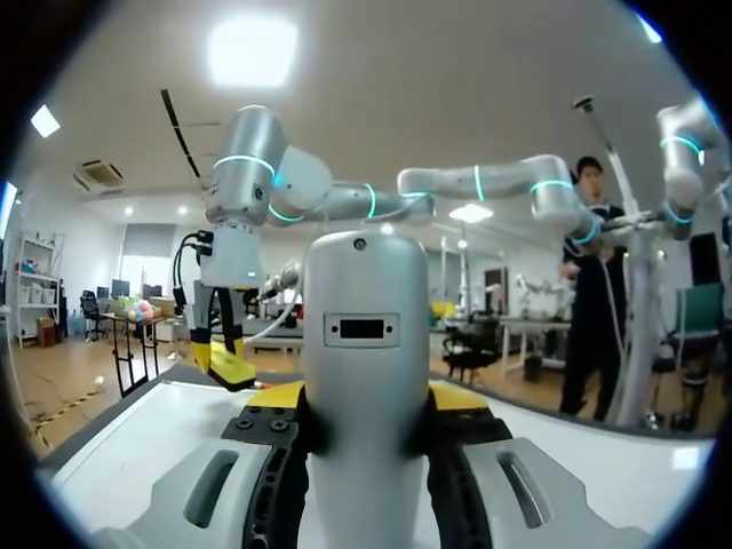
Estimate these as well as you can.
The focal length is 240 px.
[INFO] distance camera to the spot at 386,180: 3.2 m
[INFO] the spot at 260,329 z distance from camera: 1.4 m
[INFO] far object the spot at 195,173 vs the spot at 177,336: The spot at 177,336
[INFO] deeper object, the spot at 328,152 vs the spot at 380,124: The spot at 328,152
[INFO] est. distance the spot at 380,124 to the spot at 323,345: 2.5 m
